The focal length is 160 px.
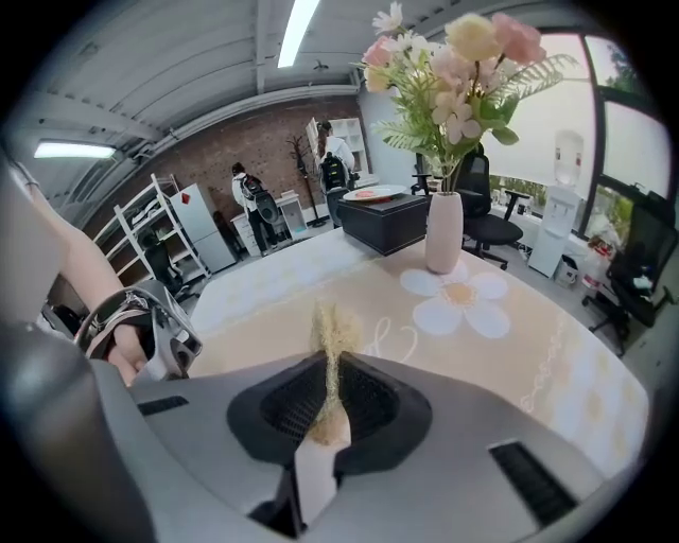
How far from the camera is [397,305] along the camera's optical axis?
0.694ft

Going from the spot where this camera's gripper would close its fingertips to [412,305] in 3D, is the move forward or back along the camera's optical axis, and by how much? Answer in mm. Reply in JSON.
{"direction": "forward", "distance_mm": 98}

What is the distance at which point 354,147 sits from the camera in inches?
100.31

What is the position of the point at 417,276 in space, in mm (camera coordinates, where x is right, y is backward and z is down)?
(136, -248, 4)

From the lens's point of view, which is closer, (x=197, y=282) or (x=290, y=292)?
(x=290, y=292)

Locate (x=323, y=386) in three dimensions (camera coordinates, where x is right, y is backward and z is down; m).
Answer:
(-0.009, -0.098, 0.078)

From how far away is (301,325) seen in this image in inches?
8.83

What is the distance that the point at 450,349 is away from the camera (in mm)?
144

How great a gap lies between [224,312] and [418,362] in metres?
0.346

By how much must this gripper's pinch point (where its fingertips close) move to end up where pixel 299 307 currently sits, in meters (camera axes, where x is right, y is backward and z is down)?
(-0.051, -0.149, 0.001)

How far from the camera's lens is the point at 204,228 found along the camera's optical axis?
211.1cm

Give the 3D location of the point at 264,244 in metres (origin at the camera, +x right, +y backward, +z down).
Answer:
(-1.223, -2.614, -0.515)

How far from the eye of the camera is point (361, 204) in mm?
318

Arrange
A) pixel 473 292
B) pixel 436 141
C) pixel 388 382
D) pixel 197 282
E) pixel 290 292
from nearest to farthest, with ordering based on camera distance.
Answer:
pixel 388 382 → pixel 436 141 → pixel 473 292 → pixel 290 292 → pixel 197 282

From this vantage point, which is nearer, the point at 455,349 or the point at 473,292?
the point at 455,349

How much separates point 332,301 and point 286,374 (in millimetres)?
175

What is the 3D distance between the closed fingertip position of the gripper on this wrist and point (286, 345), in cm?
11.8

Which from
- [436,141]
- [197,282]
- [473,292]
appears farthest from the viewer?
[197,282]

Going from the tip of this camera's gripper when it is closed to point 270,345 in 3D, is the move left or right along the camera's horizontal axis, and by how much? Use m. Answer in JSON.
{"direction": "left", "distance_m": 0.085}

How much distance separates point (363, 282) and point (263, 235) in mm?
2753

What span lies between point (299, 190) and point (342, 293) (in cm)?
301.5

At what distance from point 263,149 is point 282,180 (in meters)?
0.663

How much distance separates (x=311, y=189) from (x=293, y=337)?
3095 mm

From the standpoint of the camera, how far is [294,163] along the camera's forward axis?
8.127 feet

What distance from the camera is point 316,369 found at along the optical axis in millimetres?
93

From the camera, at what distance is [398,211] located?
0.887ft
